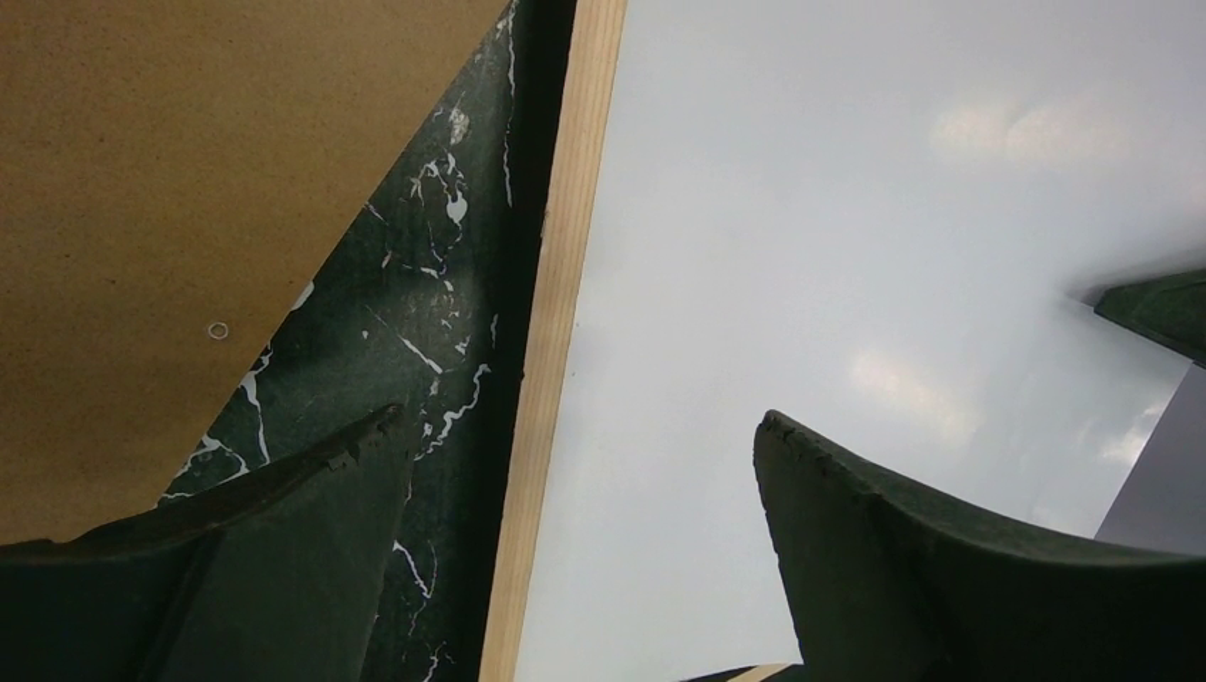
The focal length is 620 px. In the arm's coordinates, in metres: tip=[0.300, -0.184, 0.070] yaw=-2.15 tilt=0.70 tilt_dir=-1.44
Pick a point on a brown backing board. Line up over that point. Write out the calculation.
Brown backing board: pixel (211, 120)
Spot straight below the gripper: (487, 339)
Gap right in the image ≈ -0.060 m
Gap up in the image ≈ 0.068 m
Image right, in the arm's axes = (cos(yaw), sin(yaw)) = (cos(-2.15), sin(-2.15)) = (-0.547, -0.837)
Image up, in the arm's axes = (-sin(yaw), cos(yaw)) = (0.837, -0.547)
Move = gap right · image right + gap up · image up = -0.060 · (-0.547, -0.837) + 0.068 · (0.837, -0.547) = (0.090, 0.013) m
Goal = tip + move = (0.300, -0.184) + (0.090, 0.013) = (0.390, -0.171) m
Distance to move = √(0.090² + 0.013²) = 0.091 m
Lined up to begin with (within 0.02 m)? 0.091 ≥ 0.02, so no
